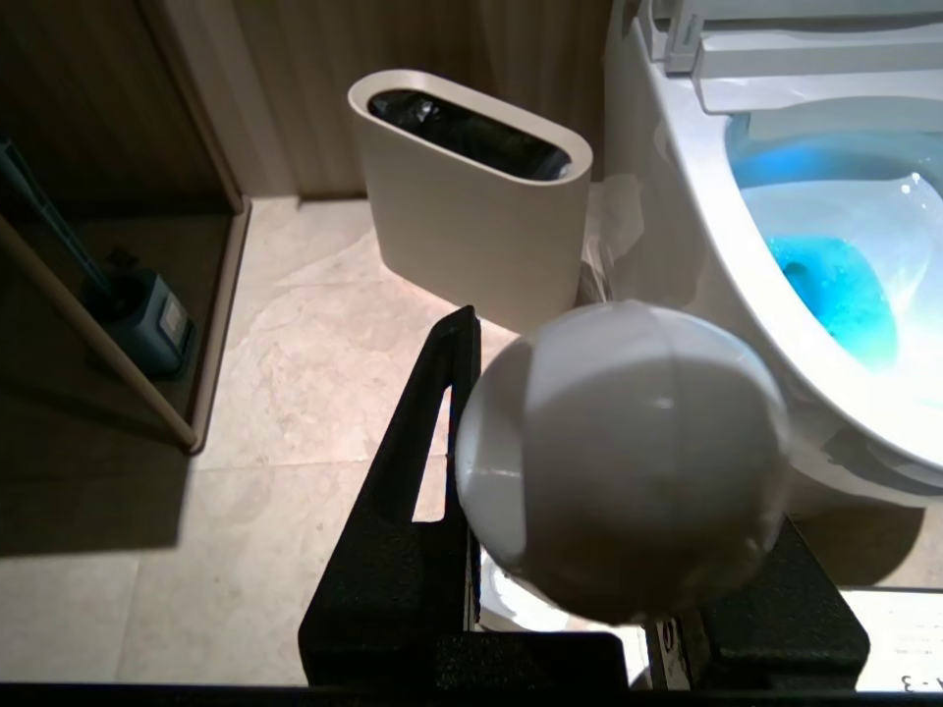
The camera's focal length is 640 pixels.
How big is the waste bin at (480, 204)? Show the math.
Actual size ≈ 30.4 cm
Edge pixels: (361, 157), (580, 244)
Apparent size = √((580 - 361)² + (244 - 157)²) = 236 px
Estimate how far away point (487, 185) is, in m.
0.735
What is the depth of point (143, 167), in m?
1.031
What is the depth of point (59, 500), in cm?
83.5
